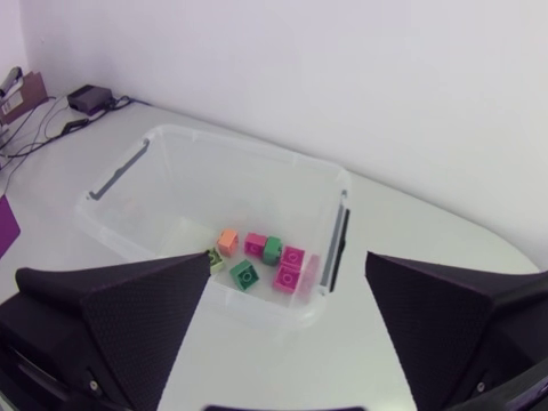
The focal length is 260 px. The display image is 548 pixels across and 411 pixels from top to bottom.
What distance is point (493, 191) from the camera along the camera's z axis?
1.350 feet

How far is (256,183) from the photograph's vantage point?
0.34 meters

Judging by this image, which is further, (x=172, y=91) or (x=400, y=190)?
(x=172, y=91)

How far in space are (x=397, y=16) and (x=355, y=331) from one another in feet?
1.66

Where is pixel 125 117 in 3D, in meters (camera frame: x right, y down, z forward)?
(-0.485, -0.276, 0.703)

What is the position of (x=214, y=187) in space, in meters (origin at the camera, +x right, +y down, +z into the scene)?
(-0.088, -0.025, 0.375)

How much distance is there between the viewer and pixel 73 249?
0.39 meters

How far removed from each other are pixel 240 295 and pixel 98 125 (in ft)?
2.63

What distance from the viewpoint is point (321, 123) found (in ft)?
1.75

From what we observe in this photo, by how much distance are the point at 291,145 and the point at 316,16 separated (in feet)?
1.01

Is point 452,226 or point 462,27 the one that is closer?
point 462,27

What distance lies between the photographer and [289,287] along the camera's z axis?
358mm

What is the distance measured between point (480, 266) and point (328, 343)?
13.87 inches

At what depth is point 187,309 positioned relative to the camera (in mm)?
85

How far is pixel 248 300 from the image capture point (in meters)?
0.19

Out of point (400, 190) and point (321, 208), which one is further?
point (400, 190)

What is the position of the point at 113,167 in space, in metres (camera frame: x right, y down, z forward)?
(-0.207, -0.046, 0.286)

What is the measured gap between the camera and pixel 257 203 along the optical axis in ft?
1.20

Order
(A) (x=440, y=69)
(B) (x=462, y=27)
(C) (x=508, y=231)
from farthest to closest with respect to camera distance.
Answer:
(C) (x=508, y=231), (A) (x=440, y=69), (B) (x=462, y=27)

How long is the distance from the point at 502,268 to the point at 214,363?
22.72 inches

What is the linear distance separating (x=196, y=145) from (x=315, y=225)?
0.20 metres

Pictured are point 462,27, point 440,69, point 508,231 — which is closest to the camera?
point 462,27

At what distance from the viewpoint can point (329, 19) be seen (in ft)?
1.22
